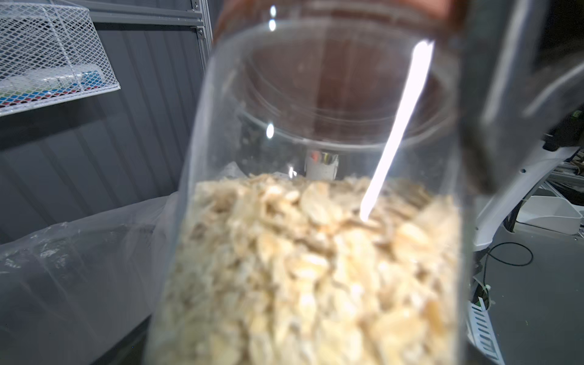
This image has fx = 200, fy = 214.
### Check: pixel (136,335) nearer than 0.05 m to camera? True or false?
False.

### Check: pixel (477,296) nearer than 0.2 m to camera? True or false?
False.

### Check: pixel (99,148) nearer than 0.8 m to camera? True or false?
True.

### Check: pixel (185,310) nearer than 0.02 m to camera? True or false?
False.

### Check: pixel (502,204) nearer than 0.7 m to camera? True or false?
True.

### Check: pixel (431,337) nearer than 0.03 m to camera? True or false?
False.

